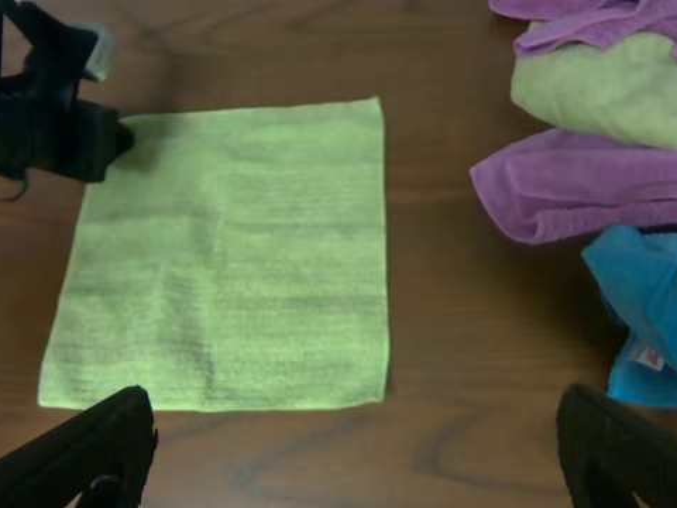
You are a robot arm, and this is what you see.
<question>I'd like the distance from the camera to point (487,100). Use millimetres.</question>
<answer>448 millimetres.</answer>
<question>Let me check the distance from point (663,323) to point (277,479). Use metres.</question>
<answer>0.287 metres.</answer>
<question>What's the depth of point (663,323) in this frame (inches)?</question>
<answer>11.3 inches.</answer>
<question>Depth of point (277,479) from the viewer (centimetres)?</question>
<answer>34.1 centimetres.</answer>
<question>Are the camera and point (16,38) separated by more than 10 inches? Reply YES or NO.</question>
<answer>YES.</answer>
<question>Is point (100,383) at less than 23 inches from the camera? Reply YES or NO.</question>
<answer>YES.</answer>
